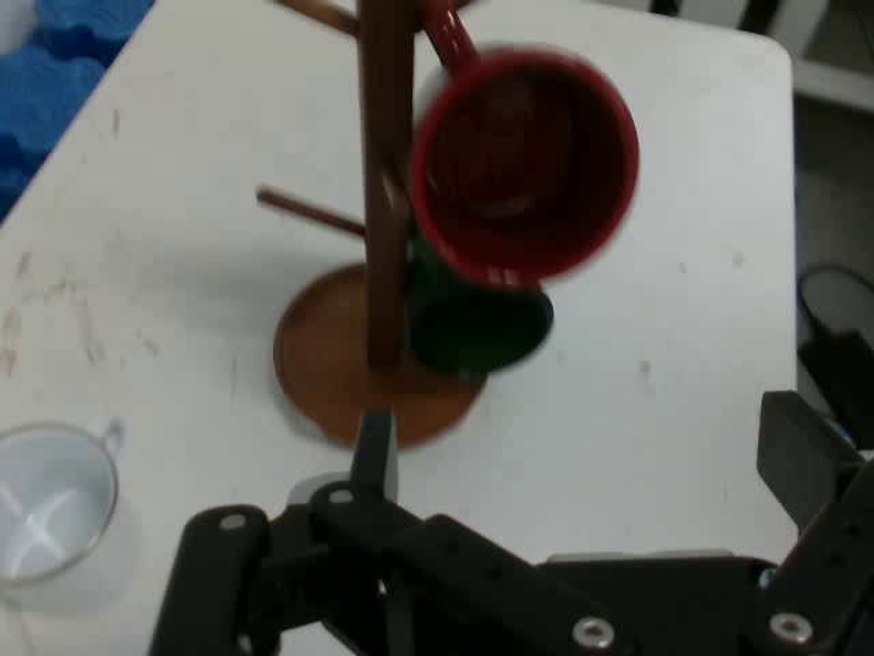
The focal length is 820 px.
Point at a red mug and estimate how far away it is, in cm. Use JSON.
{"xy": [526, 156], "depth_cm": 40.2}
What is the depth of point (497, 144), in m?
0.398
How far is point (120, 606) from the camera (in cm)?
46.4
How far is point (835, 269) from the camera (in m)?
1.420
